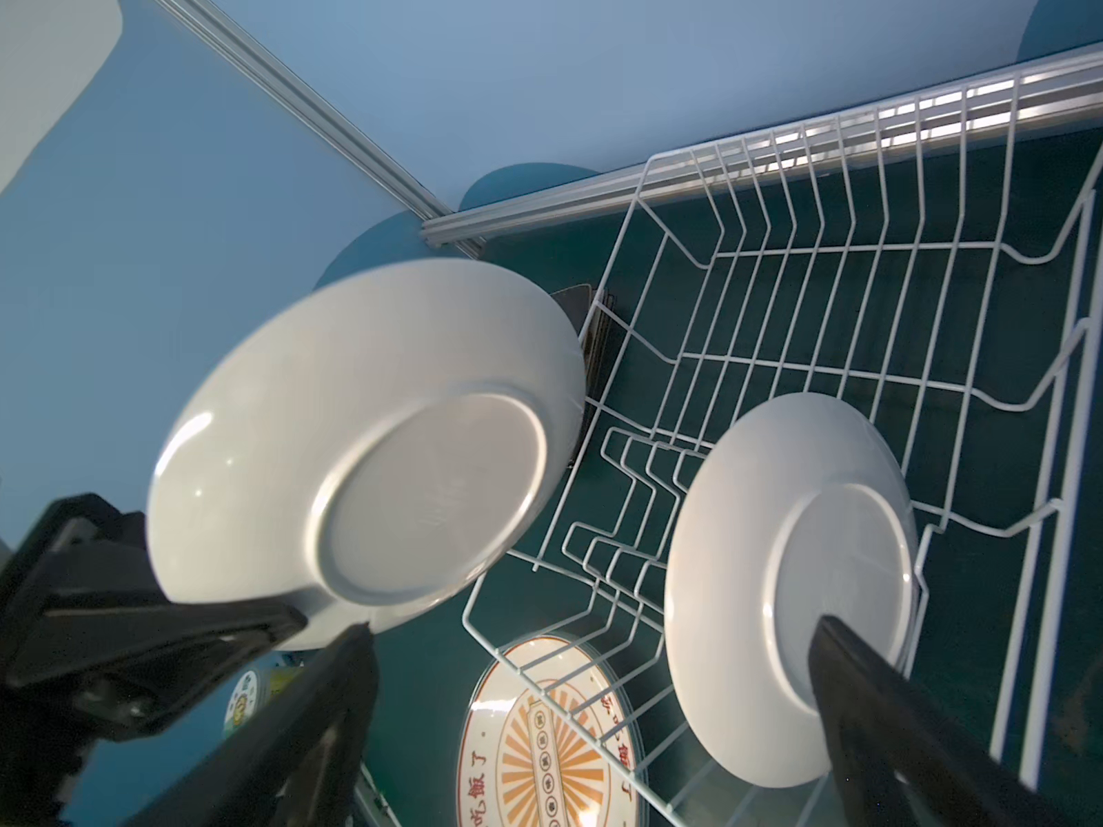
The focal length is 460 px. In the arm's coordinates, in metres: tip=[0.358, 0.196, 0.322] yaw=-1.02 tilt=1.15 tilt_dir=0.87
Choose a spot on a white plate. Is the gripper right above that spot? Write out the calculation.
White plate: pixel (793, 538)
Going straight down, the gripper lands at: (853, 678)
Offset right in the image ≈ 0.015 m, after correcting for the viewing angle (in raw pixels, the point is left of the landing spot)
Offset up in the image ≈ 0.051 m
Image right, in the arm's axes = (cos(yaw), sin(yaw)) = (cos(-1.02), sin(-1.02)) = (0.523, -0.852)
Image up, in the arm's axes = (-sin(yaw), cos(yaw)) = (0.852, 0.523)
Move = offset right × image right + offset up × image up = 0.015 × (0.523, -0.852) + 0.051 × (0.852, 0.523) = (0.051, 0.014) m
New position = tip + move = (0.358, 0.196) + (0.051, 0.014) = (0.409, 0.210) m
Distance to move = √(0.051² + 0.014²) = 0.053 m
Lined up (within 0.02 m)? 0.053 ≥ 0.02, so no
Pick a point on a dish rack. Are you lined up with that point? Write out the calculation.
Dish rack: pixel (834, 253)
Going straight down, the gripper lands at: (853, 678)
Offset right in the image ≈ 0.079 m, after correcting for the viewing angle (in raw pixels, the point is left of the landing spot)
Offset up in the image ≈ 0.307 m
Image right, in the arm's axes = (cos(yaw), sin(yaw)) = (cos(-1.02), sin(-1.02)) = (0.523, -0.852)
Image up, in the arm's axes = (-sin(yaw), cos(yaw)) = (0.852, 0.523)
Move = offset right × image right + offset up × image up = 0.079 × (0.523, -0.852) + 0.307 × (0.852, 0.523) = (0.303, 0.093) m
New position = tip + move = (0.358, 0.196) + (0.303, 0.093) = (0.661, 0.289) m
Distance to move = √(0.303² + 0.093²) = 0.317 m
Lined up (within 0.02 m)? 0.317 ≥ 0.02, so no
